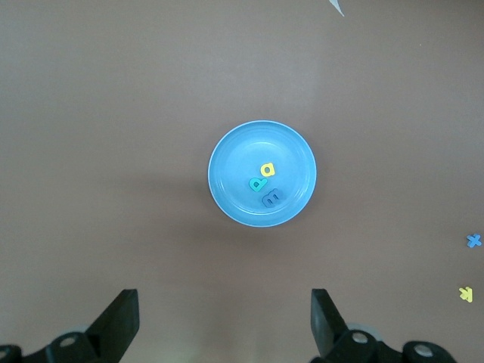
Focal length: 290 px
The width of the blue plate is 0.197 meters.
